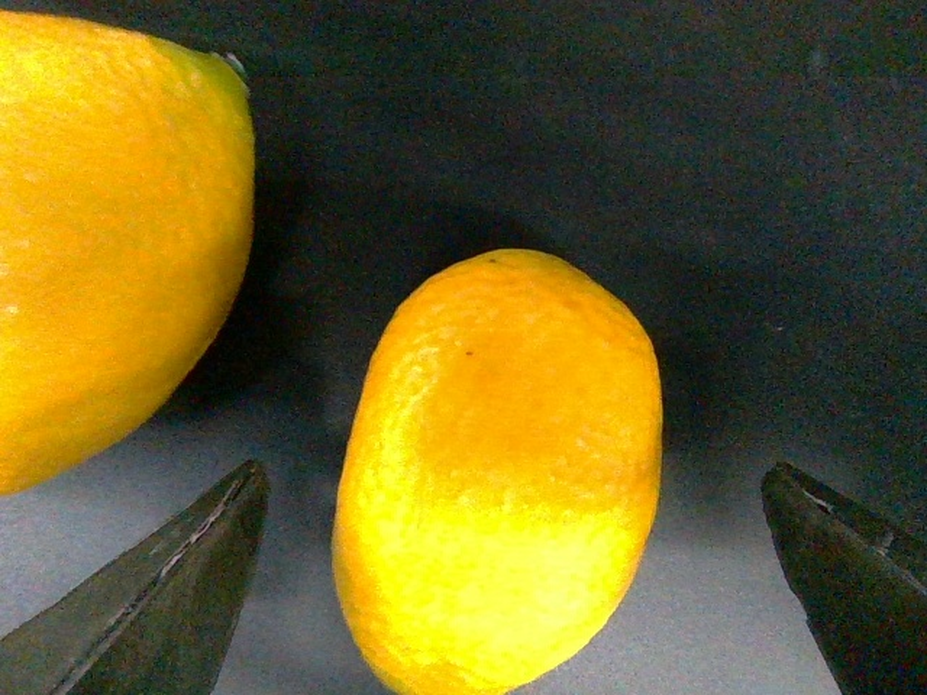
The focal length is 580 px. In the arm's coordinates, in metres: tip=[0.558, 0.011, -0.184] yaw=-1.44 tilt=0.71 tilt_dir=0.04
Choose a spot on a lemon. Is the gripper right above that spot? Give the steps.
Lemon: pixel (500, 469)
Where the gripper would land: (508, 483)
Gap right in the picture ≈ -0.005 m
Gap up in the picture ≈ 0.003 m
Picture right, in the arm's axes = (cos(yaw), sin(yaw)) = (cos(-1.44), sin(-1.44)) = (0.130, -0.991)
Picture up, in the arm's axes = (-sin(yaw), cos(yaw)) = (0.991, 0.130)
Move = gap right × picture right + gap up × picture up = -0.005 × (0.130, -0.991) + 0.003 × (0.991, 0.130) = (0.002, 0.005) m
New position = tip + move = (0.558, 0.011) + (0.002, 0.005) = (0.560, 0.016) m
Distance to move = √(0.002² + 0.005²) = 0.005 m
Lined up (within 0.02 m)? 0.005 < 0.02, so yes
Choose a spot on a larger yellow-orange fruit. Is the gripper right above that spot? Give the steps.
Larger yellow-orange fruit: pixel (102, 246)
Where the gripper would land: (508, 483)
Gap right in the picture ≈ -0.060 m
Gap up in the picture ≈ 0.032 m
Picture right, in the arm's axes = (cos(yaw), sin(yaw)) = (cos(-1.44), sin(-1.44)) = (0.130, -0.991)
Picture up, in the arm's axes = (-sin(yaw), cos(yaw)) = (0.991, 0.130)
Move = gap right × picture right + gap up × picture up = -0.060 × (0.130, -0.991) + 0.032 × (0.991, 0.130) = (0.024, 0.064) m
New position = tip + move = (0.558, 0.011) + (0.024, 0.064) = (0.582, 0.075) m
Distance to move = √(0.024² + 0.064²) = 0.068 m
Lined up (within 0.02 m)? 0.068 ≥ 0.02, so no
